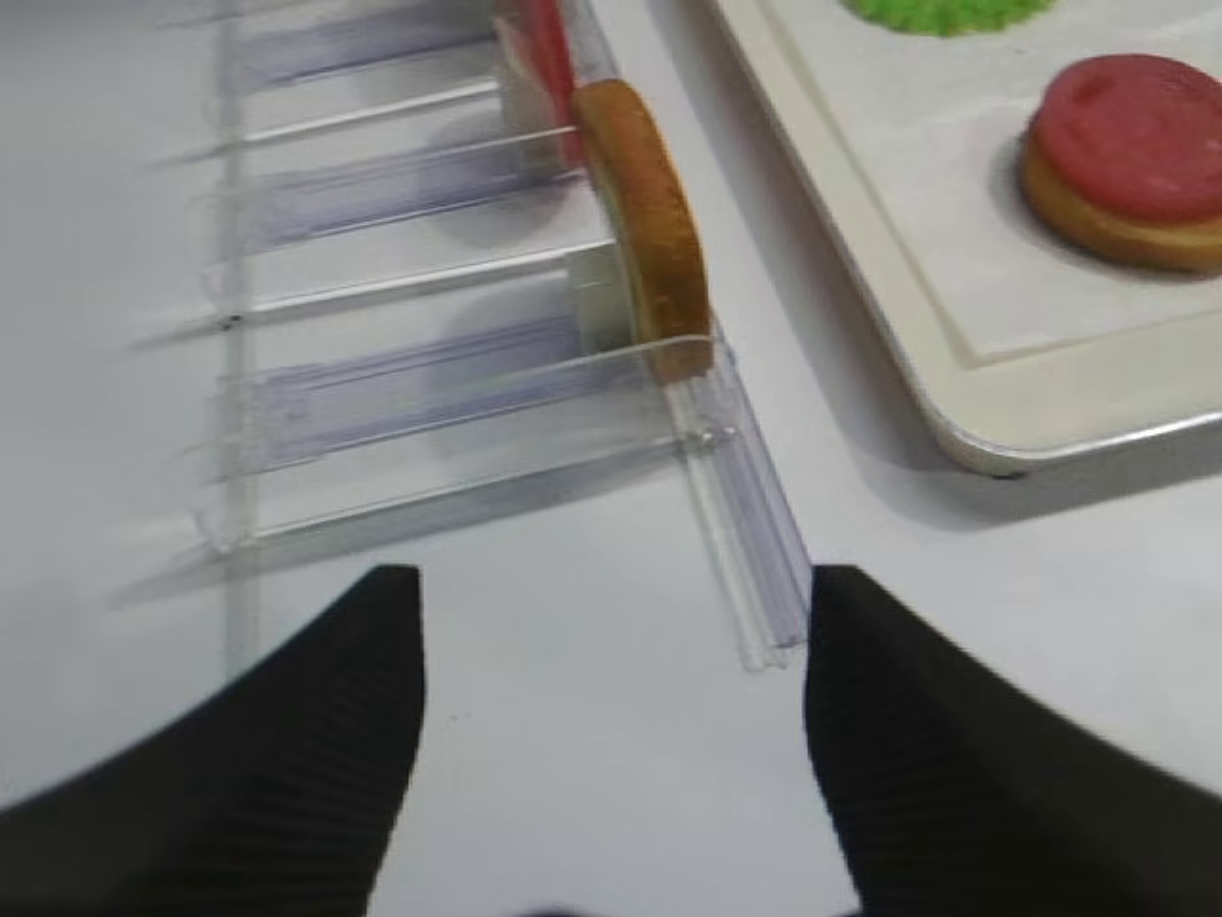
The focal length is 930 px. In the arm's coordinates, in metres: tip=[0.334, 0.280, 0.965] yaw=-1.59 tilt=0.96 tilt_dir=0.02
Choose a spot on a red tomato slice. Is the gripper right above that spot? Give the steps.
Red tomato slice: at (1127, 128)
Where the gripper would land: (654, 843)
Error right in the picture ≈ 0.190 m
Error up in the picture ≈ 0.242 m
Picture right, in the arm's axes = (cos(yaw), sin(yaw)) = (cos(-1.59), sin(-1.59)) = (-0.019, -1.000)
Picture up, in the arm's axes = (-sin(yaw), cos(yaw)) = (1.000, -0.019)
Move = error right · picture right + error up · picture up = 0.190 · (-0.019, -1.000) + 0.242 · (1.000, -0.019) = (0.238, -0.195) m
Target = tip + move = (0.334, 0.280) + (0.238, -0.195) = (0.572, 0.085) m
Distance to move = √(0.238² + (-0.195)²) = 0.308 m
Lined up (within 0.02 m)? 0.308 ≥ 0.02, so no
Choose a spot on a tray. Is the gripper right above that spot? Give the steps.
Tray: at (1033, 409)
Where the gripper would land: (654, 843)
Error right in the picture ≈ 0.134 m
Error up in the picture ≈ 0.133 m
Picture right, in the arm's axes = (cos(yaw), sin(yaw)) = (cos(-1.59), sin(-1.59)) = (-0.019, -1.000)
Picture up, in the arm's axes = (-sin(yaw), cos(yaw)) = (1.000, -0.019)
Move = error right · picture right + error up · picture up = 0.134 · (-0.019, -1.000) + 0.133 · (1.000, -0.019) = (0.130, -0.137) m
Target = tip + move = (0.334, 0.280) + (0.130, -0.137) = (0.464, 0.143) m
Distance to move = √(0.130² + (-0.137)²) = 0.189 m
Lined up (within 0.02 m)? 0.189 ≥ 0.02, so no
